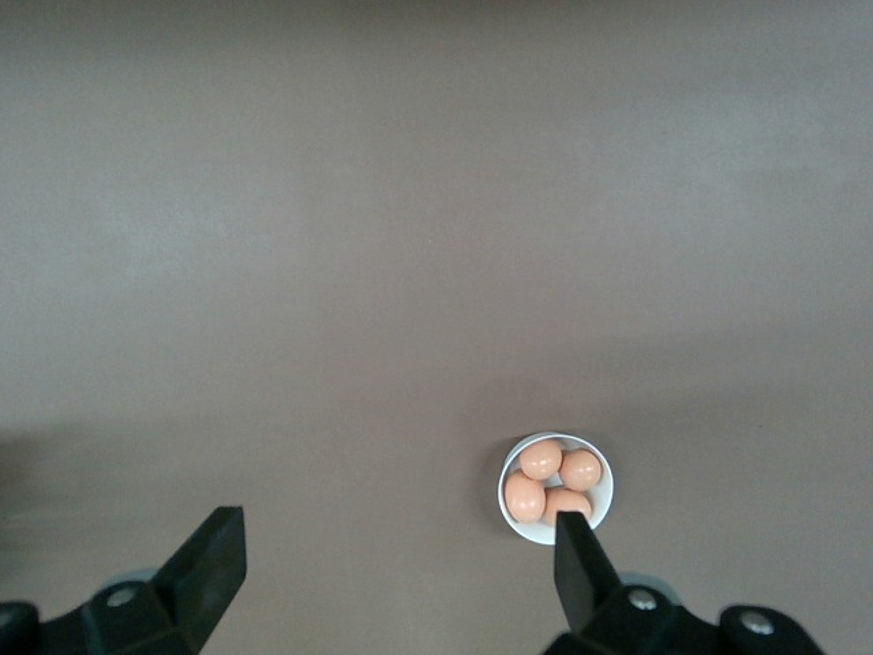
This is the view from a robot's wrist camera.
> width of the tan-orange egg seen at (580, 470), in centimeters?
4.3
